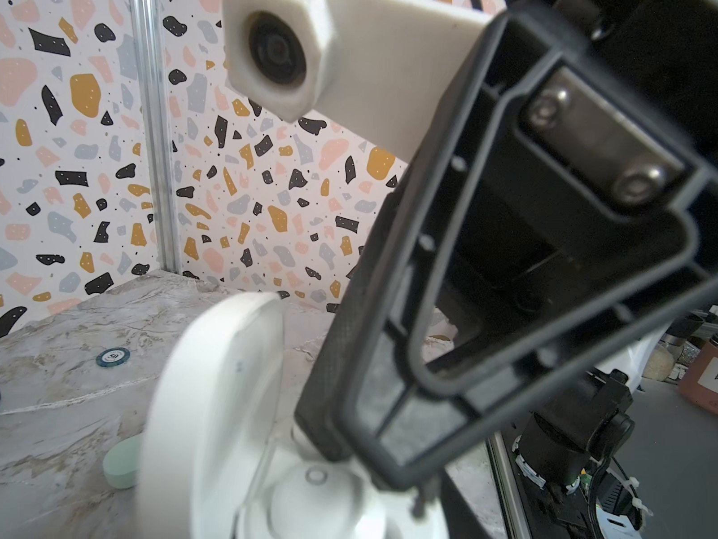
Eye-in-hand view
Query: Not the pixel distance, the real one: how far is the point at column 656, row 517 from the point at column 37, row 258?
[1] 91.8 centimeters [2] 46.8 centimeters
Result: 1
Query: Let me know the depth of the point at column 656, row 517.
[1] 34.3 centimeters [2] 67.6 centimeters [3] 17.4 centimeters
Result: 1
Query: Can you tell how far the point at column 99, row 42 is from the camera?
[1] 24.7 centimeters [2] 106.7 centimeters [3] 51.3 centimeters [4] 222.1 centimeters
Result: 3
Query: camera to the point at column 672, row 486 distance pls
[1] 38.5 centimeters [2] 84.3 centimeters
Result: 1
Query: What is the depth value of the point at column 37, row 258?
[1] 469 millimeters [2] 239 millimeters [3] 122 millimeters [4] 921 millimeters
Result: 1
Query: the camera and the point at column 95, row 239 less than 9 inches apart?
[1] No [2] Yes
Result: 1
